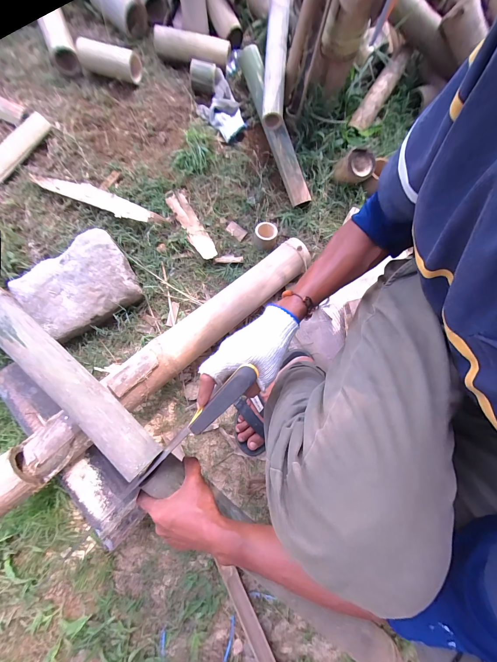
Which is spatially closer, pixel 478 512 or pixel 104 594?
pixel 478 512

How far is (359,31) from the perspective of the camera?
22.19 inches

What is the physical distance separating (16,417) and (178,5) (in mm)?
1146

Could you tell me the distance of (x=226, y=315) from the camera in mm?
597

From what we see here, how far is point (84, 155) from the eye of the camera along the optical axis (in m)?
0.692

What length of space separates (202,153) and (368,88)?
1.721 feet

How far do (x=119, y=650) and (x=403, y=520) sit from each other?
0.719 metres

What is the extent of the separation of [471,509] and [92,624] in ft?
2.425

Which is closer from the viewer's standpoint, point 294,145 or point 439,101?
point 439,101

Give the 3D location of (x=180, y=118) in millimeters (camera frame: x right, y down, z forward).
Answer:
(-191, -593, 737)

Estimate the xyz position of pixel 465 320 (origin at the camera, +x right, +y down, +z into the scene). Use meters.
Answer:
(0.194, -0.009, 0.236)

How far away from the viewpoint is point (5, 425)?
2.001ft

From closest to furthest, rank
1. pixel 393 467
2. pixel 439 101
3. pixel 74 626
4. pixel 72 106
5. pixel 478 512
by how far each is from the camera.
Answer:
pixel 393 467 < pixel 439 101 < pixel 478 512 < pixel 74 626 < pixel 72 106

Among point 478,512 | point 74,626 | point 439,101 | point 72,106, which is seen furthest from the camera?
point 72,106

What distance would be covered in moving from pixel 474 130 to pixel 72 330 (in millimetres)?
747

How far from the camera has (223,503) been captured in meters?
0.446

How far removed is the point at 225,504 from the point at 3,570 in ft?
1.665

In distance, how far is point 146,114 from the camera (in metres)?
0.719

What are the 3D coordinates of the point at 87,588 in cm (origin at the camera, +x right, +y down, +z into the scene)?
(-33.6, 53.9, 55.2)

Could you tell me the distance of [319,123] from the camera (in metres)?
0.750

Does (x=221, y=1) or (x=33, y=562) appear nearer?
(x=33, y=562)

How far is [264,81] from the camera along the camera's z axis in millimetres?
713

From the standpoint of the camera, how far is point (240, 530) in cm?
35.1
